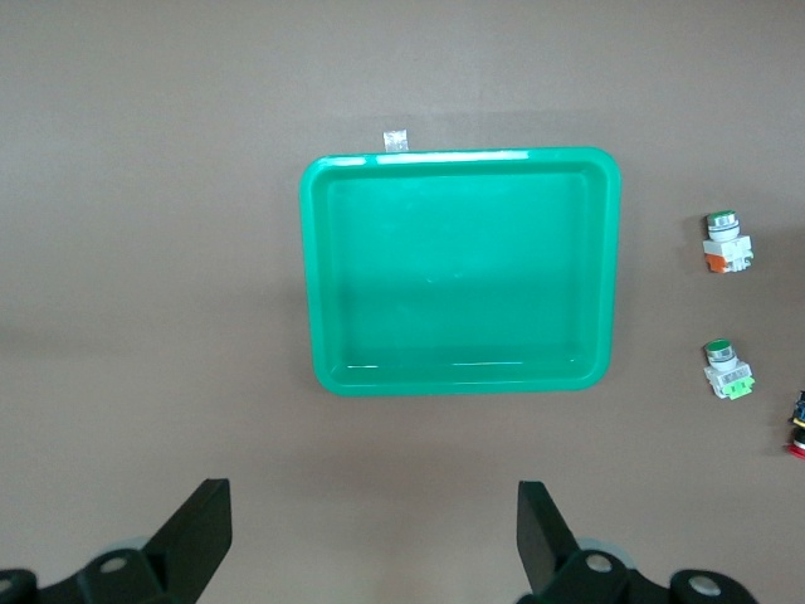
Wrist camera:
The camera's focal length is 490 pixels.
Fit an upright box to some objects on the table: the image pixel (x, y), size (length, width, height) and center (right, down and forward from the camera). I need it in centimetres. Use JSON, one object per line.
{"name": "green plastic tray", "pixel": [482, 271], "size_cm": [32.4, 25.8, 3.5], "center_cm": [6.2, -2.7, 53.0]}

